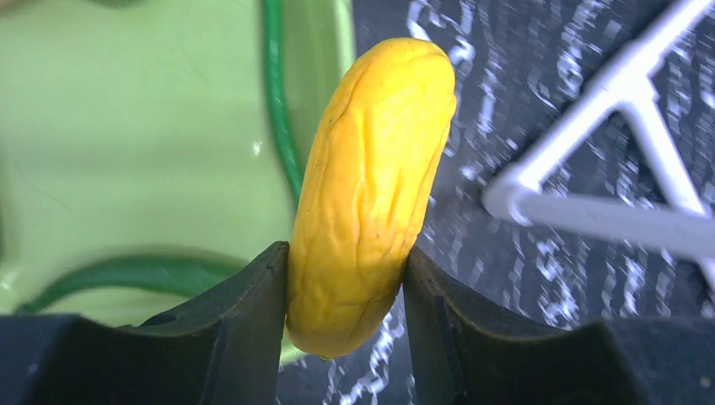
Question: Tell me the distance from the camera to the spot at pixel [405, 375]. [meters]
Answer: Approximately 0.355 m.

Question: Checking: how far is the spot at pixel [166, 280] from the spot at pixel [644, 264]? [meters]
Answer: Approximately 0.519 m.

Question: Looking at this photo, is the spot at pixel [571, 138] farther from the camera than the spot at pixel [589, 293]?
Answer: No.

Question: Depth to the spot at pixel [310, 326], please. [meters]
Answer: Approximately 0.127 m.

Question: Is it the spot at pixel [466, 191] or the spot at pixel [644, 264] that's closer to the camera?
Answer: The spot at pixel [466, 191].

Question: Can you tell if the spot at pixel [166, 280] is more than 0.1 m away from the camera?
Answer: Yes.

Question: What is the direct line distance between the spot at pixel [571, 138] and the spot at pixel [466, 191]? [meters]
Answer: Approximately 0.113 m.

